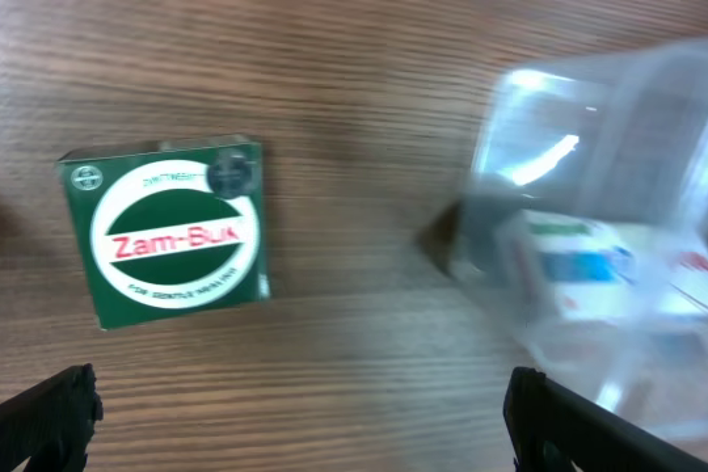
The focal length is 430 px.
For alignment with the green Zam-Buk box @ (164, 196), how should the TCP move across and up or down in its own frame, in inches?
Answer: Go 1.8 inches to the left and 0.9 inches up.
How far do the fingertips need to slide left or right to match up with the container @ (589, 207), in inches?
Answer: From here, 6.2 inches to the right.
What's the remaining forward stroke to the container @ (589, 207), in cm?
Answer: About 14.5 centimeters, forward only.
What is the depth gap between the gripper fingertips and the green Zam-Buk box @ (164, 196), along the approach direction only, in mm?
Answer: About 64 millimeters.
